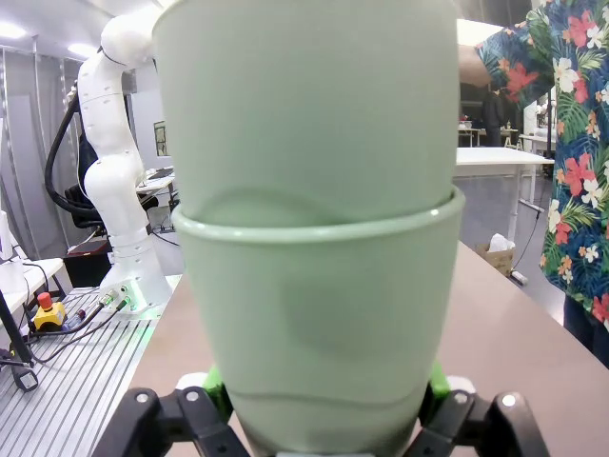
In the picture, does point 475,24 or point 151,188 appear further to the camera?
point 475,24

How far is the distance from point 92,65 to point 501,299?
94.9 centimetres

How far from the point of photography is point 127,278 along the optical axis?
78.5 cm

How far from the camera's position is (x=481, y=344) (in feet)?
1.29

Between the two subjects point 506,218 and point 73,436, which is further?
point 506,218

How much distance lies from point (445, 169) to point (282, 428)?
0.263 ft

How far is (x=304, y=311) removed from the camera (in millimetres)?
68

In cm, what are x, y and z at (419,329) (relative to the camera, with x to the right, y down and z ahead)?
(2.7, 2.1, 7.6)

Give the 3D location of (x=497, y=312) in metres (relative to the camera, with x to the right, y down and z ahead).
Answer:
(0.290, 0.110, 0.447)

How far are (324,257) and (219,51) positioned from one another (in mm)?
42

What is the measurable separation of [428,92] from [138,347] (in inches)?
30.87

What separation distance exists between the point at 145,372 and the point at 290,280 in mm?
438

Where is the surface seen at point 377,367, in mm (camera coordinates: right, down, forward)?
(17, 30, 75)

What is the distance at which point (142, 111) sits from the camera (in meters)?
5.26

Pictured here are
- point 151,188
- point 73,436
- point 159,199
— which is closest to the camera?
point 73,436

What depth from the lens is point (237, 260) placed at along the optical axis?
0.07 m

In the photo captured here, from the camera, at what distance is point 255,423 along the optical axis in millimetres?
90

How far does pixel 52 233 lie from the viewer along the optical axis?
347.1 cm

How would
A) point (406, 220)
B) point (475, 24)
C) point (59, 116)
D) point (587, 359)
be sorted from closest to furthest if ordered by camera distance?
point (406, 220) → point (587, 359) → point (59, 116) → point (475, 24)

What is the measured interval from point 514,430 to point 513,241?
2699mm

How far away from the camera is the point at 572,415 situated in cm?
24.6

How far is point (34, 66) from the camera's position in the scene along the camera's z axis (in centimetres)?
275.4
